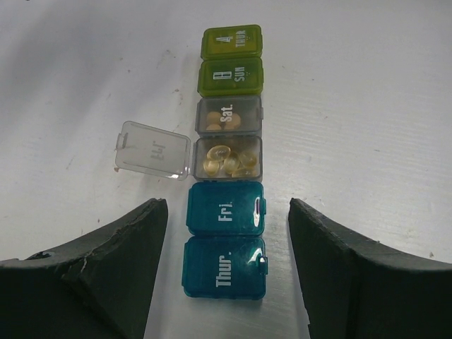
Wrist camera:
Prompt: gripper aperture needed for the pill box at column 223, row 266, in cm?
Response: 2.7

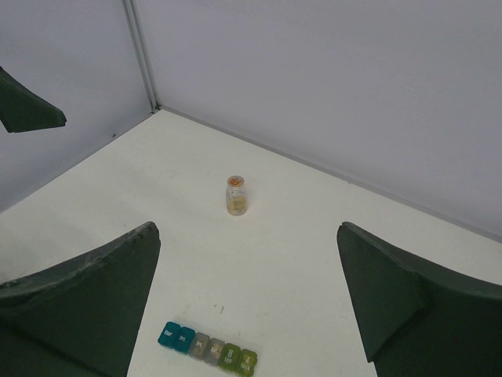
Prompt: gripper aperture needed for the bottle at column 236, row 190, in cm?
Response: 4.6

